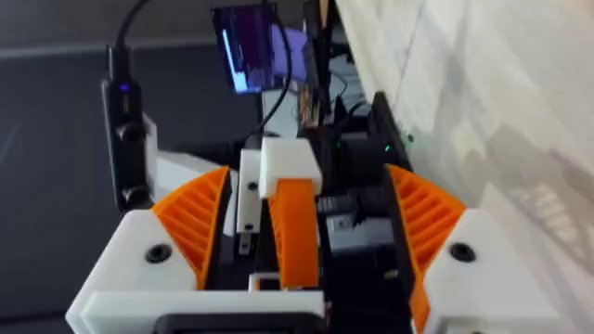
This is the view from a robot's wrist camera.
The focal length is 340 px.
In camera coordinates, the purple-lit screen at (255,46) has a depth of 2.2 metres.
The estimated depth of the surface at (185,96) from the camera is 3.2 metres.
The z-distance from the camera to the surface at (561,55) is 0.2 metres.
